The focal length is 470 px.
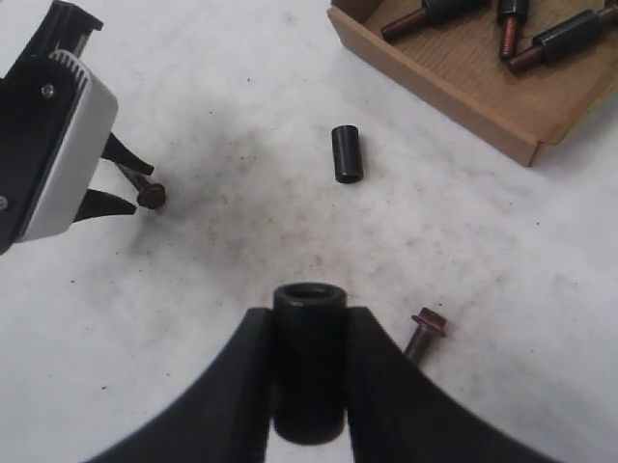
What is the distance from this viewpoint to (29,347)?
0.337m

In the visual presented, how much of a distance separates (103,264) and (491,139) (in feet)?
0.891

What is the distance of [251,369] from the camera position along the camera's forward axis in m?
0.085

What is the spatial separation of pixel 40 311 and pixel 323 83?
260mm

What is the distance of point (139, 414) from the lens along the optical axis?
30.4 centimetres

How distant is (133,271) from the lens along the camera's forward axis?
1.081ft

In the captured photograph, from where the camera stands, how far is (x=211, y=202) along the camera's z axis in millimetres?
327

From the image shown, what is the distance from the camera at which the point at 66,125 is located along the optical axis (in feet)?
0.562

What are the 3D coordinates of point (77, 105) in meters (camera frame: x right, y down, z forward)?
(-0.084, -0.038, 0.172)

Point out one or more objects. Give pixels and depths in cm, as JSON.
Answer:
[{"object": "black sleeve", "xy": [309, 370], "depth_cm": 10.6}]

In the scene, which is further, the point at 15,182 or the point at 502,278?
the point at 502,278

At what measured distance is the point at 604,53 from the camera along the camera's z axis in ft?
0.931

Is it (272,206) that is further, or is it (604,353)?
(272,206)

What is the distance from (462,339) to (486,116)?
0.124m

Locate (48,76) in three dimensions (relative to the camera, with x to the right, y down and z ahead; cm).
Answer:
(-9.4, -4.8, 17.2)

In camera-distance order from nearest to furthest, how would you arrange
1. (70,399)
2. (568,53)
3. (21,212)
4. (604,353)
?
1. (21,212)
2. (604,353)
3. (568,53)
4. (70,399)

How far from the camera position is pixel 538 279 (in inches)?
10.41

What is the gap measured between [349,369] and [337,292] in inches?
0.72
